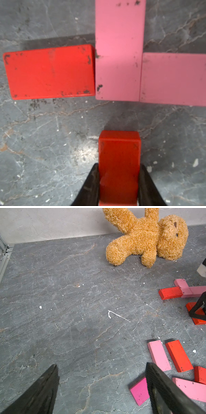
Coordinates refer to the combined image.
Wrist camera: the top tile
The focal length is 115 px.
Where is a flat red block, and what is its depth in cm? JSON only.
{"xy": [49, 71], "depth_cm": 7.6}
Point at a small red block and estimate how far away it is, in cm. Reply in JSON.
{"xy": [119, 148], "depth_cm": 8.1}
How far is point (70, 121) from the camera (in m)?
0.10
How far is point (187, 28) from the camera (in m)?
0.08
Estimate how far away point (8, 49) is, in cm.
9.1
